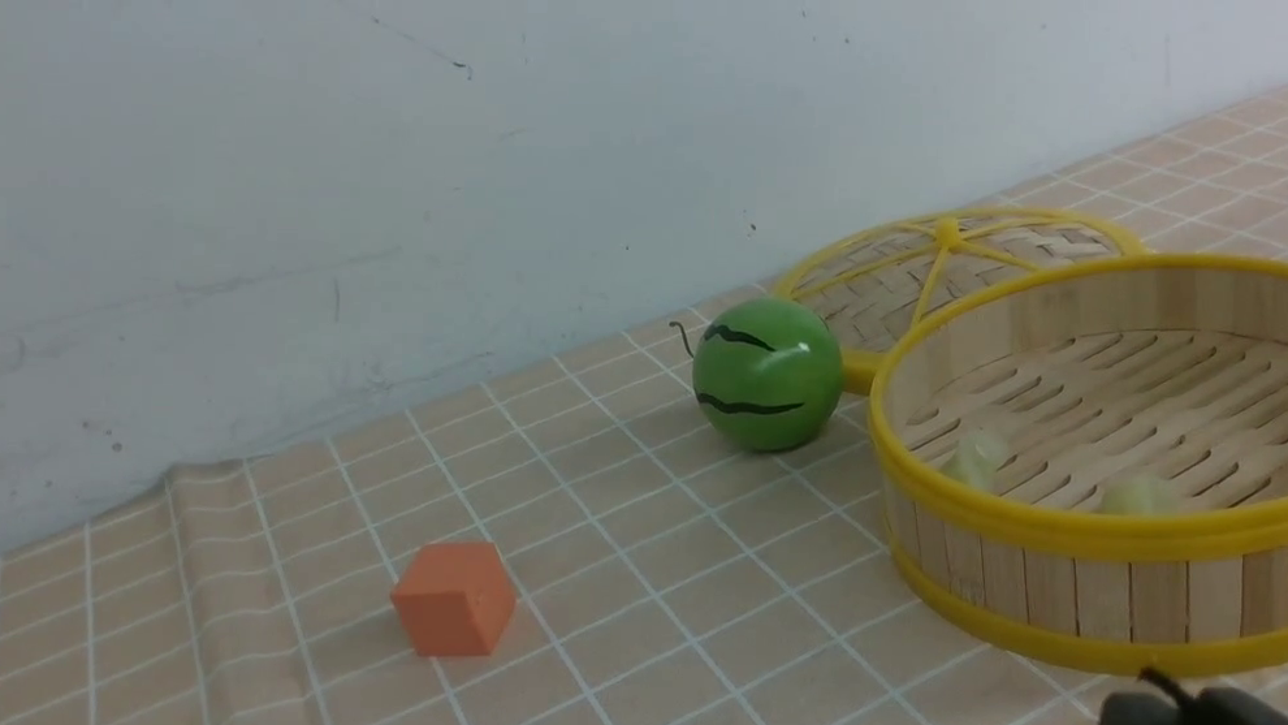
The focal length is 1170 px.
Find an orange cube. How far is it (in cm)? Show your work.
Pixel: (450, 596)
Edge pixels: (390, 598), (515, 598)
Size in the image = 515 - 390 = 125 px
Physical size ≈ 5.4 cm
Distance = focal length · physical size / size in the image = 1170 · 5.4 / 125 = 50.5 cm
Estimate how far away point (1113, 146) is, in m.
0.875
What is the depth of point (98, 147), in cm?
61.0
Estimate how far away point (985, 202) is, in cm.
83.2
